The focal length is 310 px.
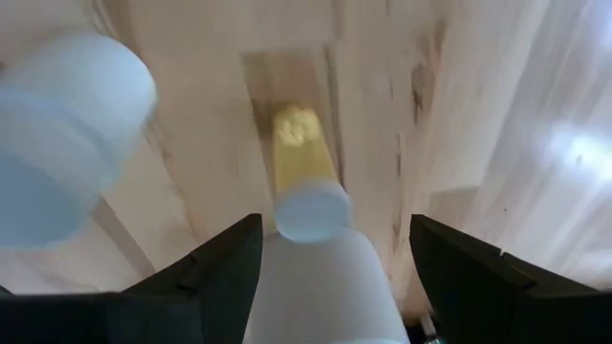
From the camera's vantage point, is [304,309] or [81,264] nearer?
[304,309]

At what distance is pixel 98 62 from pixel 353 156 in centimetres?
11.4

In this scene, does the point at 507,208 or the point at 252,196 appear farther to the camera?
the point at 507,208

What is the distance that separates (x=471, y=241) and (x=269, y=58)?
0.098m

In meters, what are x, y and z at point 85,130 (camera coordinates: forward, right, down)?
(0.082, -0.060, -0.011)

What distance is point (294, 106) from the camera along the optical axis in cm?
13.9

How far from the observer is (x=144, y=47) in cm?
11.5

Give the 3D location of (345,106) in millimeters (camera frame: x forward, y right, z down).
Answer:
(143, 16, -31)

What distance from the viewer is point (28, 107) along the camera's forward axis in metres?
0.069

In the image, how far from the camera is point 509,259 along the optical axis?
0.071 m

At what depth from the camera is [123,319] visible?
3.9 cm

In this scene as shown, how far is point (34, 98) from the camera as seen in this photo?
0.236 ft

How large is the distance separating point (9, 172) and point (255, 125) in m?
0.090

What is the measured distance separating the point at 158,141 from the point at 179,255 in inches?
3.36

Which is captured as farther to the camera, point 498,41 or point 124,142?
point 498,41

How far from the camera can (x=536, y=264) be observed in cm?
27.1

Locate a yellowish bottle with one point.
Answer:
(305,182)

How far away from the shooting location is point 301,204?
0.091 metres

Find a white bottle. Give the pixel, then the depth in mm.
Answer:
[320, 286], 172 mm
